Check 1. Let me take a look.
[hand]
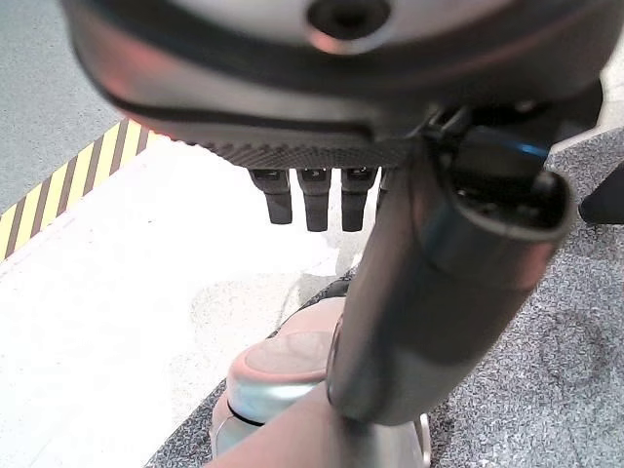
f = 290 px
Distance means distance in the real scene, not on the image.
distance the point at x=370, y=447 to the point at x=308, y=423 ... 2.2 centimeters.
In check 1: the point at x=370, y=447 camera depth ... 9.6 centimeters.
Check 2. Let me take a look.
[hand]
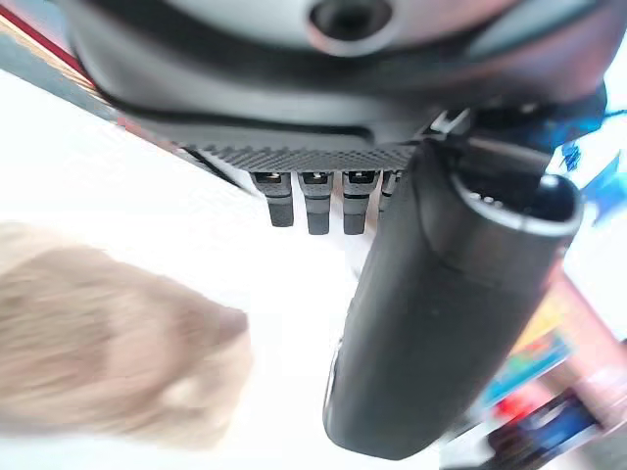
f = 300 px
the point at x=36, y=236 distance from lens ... 15.6 centimeters.
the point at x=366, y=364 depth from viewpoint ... 7.4 centimeters.
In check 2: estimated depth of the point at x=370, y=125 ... 5.4 centimeters.
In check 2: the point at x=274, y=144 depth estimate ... 6.3 centimeters.
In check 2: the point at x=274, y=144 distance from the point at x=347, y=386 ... 6.7 centimeters.
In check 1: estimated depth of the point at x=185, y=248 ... 49.0 centimeters.
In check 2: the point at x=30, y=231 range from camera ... 15.5 centimeters.
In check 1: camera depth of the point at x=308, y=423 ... 10.3 centimeters.
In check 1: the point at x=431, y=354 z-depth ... 6.9 centimeters.
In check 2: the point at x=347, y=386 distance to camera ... 8.3 centimeters.
